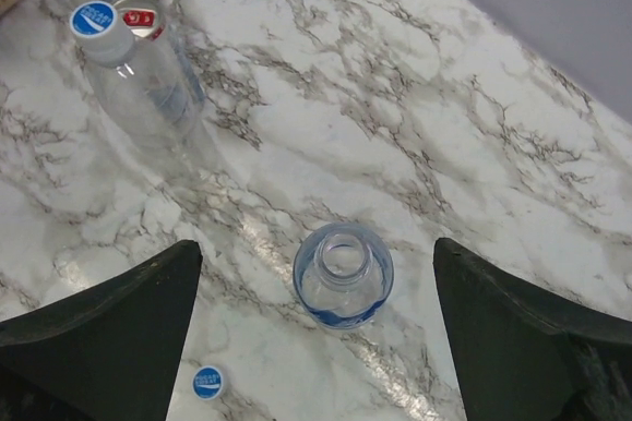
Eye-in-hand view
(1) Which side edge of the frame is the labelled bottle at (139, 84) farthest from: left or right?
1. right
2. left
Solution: 1. right
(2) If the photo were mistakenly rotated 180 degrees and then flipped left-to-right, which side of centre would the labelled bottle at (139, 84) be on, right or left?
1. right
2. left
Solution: 2. left
